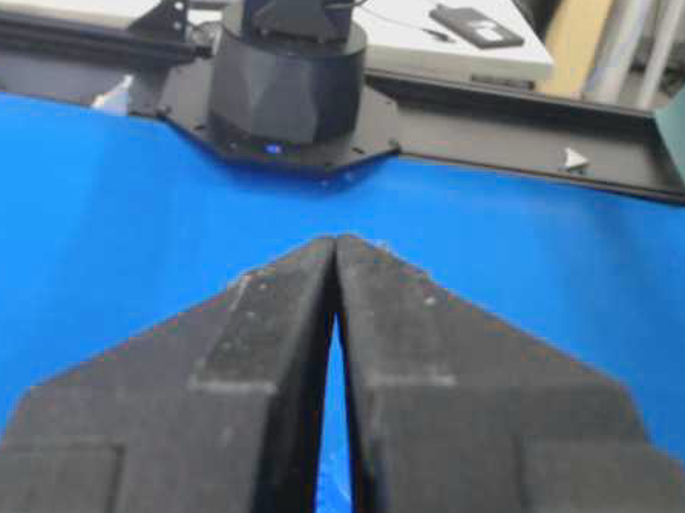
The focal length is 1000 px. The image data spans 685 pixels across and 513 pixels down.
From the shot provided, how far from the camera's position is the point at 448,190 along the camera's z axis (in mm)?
792

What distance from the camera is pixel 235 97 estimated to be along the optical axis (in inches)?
30.00

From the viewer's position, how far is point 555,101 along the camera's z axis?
0.948 metres

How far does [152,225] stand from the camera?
680 millimetres

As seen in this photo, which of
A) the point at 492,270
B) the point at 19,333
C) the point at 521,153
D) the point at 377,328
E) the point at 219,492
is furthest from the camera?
the point at 521,153

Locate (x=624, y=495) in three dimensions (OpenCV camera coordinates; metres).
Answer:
(0.023, 0.019, 0.080)

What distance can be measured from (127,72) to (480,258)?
0.388 meters

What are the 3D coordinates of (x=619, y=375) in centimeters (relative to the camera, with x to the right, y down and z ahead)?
(17.2, 7.4, 62.1)

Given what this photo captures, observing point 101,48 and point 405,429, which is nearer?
point 405,429

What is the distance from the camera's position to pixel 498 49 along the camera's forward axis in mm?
1139

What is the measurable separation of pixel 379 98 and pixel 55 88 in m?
0.281

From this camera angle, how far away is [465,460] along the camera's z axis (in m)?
0.084

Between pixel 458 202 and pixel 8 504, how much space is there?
0.709 metres

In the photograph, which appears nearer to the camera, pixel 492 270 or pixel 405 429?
pixel 405 429

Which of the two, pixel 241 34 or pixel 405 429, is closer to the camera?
pixel 405 429

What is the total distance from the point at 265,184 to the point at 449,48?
0.436 metres

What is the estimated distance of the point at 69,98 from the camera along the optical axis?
0.841 meters

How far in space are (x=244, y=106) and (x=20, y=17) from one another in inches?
12.10

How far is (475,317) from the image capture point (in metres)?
0.117

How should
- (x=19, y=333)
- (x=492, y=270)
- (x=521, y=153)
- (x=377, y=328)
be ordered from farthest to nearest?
(x=521, y=153) → (x=492, y=270) → (x=19, y=333) → (x=377, y=328)

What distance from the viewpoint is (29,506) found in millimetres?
81

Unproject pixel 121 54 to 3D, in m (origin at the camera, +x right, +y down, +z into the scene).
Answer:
(-0.207, -0.190, 0.928)

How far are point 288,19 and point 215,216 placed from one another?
0.153 m
